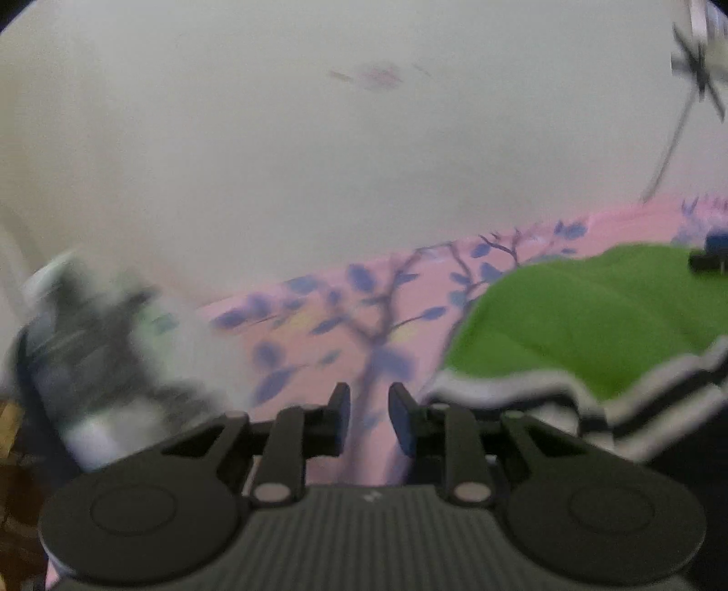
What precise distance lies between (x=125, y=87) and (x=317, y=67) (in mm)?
209

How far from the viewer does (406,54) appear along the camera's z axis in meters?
0.259

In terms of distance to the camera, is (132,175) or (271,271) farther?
(271,271)

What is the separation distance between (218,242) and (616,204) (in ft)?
1.786

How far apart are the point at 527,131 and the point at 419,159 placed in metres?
0.135

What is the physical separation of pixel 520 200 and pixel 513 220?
0.029 meters

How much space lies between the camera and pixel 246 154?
310mm

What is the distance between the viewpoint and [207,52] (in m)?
0.225

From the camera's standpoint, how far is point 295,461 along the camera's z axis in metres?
0.072

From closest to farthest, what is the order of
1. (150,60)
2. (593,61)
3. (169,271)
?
(150,60)
(593,61)
(169,271)

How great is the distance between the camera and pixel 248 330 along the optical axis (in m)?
0.416

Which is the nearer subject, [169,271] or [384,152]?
[384,152]

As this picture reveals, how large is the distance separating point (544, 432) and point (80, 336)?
295mm

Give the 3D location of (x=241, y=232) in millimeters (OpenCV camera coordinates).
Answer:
(-153, -93, 371)

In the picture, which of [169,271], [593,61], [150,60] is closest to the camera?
[150,60]

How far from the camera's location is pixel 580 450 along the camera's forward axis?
2.74 inches

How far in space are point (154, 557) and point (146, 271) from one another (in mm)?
442

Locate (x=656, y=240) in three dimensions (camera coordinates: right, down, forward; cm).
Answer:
(41.9, -10.5, 35.8)

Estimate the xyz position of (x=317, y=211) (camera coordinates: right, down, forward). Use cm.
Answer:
(-6.1, -11.3, 36.7)

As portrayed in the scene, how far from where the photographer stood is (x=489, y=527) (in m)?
0.048

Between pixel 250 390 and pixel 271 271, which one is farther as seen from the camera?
pixel 271 271

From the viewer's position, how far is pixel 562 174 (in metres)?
0.352

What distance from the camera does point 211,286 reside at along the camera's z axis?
1.355 feet
